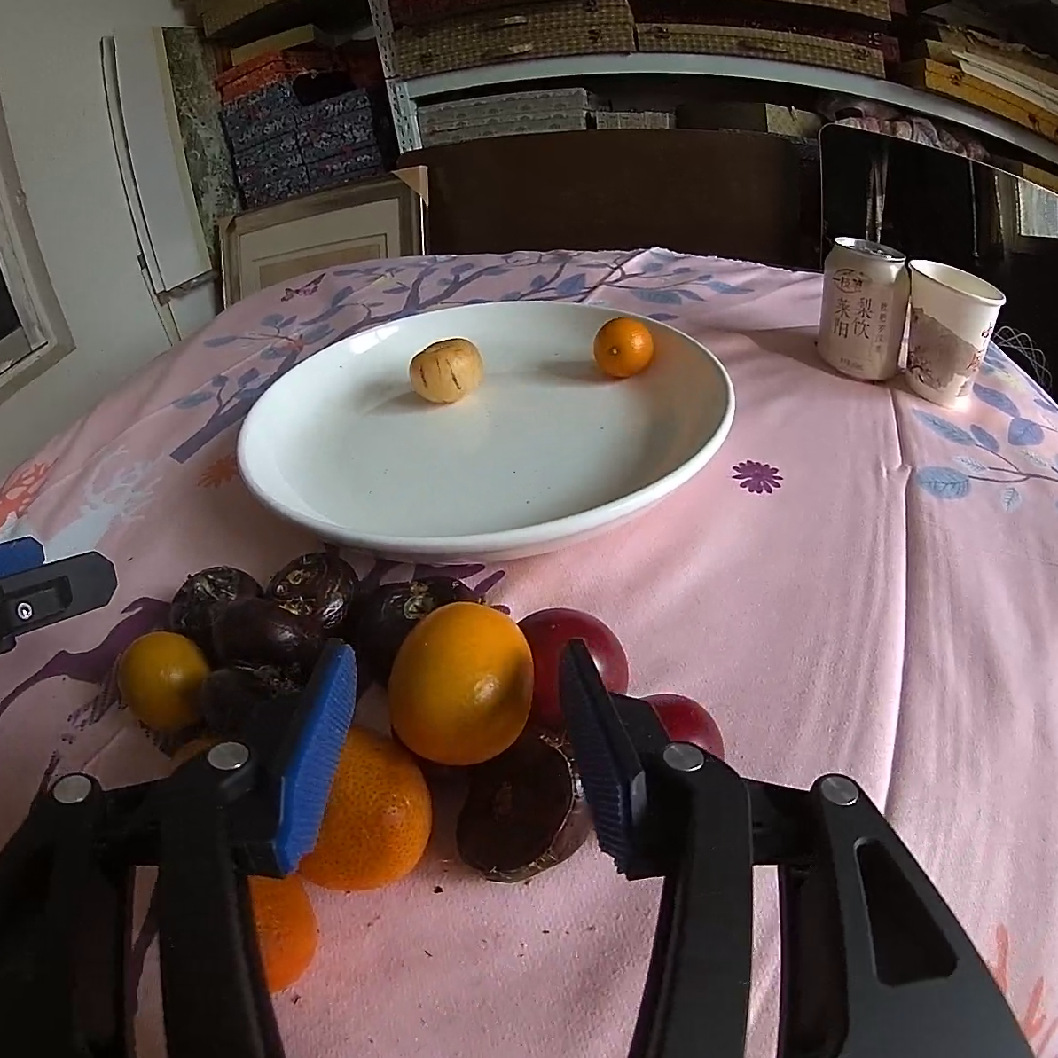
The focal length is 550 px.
If I put my fingers on the left side of the small orange @ (624,348), from the camera's view, are they between the small orange @ (624,348) and the pale yellow fruit @ (447,370)?
=> yes
Under the convention that brightness falls off with distance from the lens in a depth image, which object shows up more dimly, the top orange @ (462,683) or the small orange @ (624,348)?
=> the small orange
From this camera angle, which side of the top orange @ (462,683) should you search to find the small orange @ (624,348): left or right?
=> right
If you crop this photo a little at a time from the top edge, which of the top orange @ (462,683) or the pale yellow fruit @ (447,370) gets cut off first?
=> the pale yellow fruit
